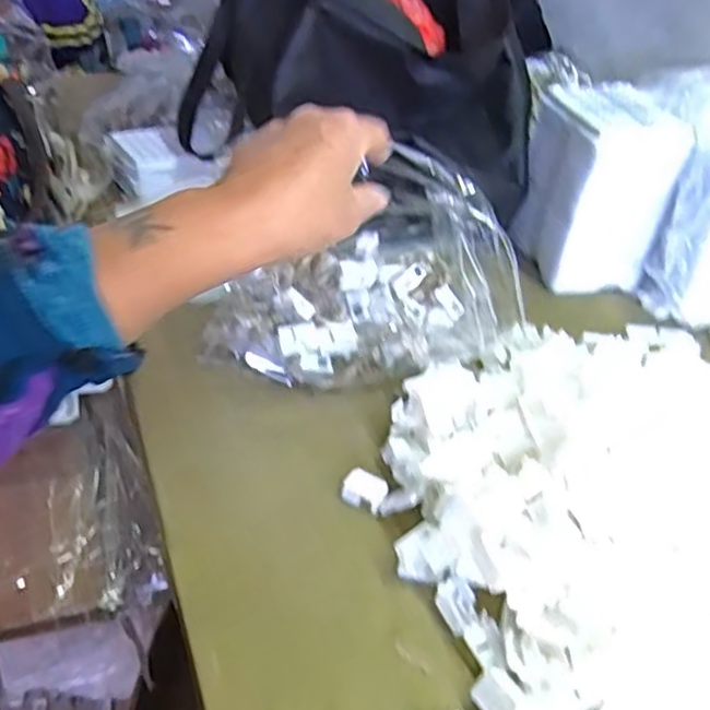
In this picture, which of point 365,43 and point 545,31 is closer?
point 365,43

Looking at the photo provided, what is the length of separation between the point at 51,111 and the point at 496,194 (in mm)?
684

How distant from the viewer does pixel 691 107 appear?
2.148 ft

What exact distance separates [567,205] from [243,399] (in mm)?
352

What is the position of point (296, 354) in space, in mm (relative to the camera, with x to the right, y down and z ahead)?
(-41, 0, 522)

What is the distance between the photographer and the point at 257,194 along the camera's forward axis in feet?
1.198

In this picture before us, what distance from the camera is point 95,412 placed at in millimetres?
535

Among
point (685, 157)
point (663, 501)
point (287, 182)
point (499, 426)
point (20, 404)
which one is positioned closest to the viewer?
point (20, 404)

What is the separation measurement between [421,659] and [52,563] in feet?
0.759

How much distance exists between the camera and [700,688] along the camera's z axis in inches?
14.01

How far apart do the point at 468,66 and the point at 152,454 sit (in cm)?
46.5

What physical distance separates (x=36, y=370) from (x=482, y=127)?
1.824 ft

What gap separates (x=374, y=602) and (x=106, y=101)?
684mm

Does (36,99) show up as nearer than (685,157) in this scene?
No

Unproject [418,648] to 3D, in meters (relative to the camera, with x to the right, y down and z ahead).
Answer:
(0.033, 0.154, 0.388)

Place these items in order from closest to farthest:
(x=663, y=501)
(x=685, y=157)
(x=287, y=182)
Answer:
(x=287, y=182) < (x=663, y=501) < (x=685, y=157)

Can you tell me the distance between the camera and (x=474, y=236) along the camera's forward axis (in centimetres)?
52.4

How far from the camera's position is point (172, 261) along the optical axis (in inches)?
13.79

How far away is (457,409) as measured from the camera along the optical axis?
493mm

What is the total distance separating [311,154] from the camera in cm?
38.5

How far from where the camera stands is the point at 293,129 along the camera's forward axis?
15.69 inches

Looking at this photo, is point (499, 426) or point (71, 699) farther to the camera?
point (71, 699)

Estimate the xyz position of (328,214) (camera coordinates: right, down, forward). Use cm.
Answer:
(-1.4, -7.2, 37.9)
